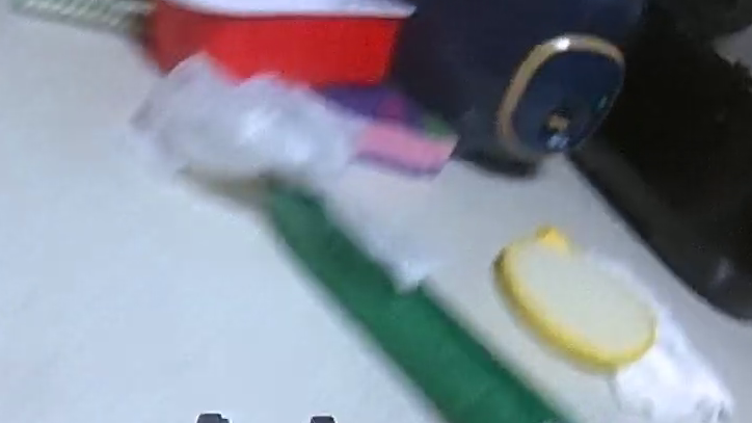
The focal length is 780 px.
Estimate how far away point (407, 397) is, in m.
0.351
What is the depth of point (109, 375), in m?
0.295
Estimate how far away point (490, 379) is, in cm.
33.3
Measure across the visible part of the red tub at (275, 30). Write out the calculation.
Actual size ≈ 17.4 cm
Opposite edges: (146, 14), (395, 44)
Apparent size = √((395 − 146)² + (44 − 14)²) = 251 px
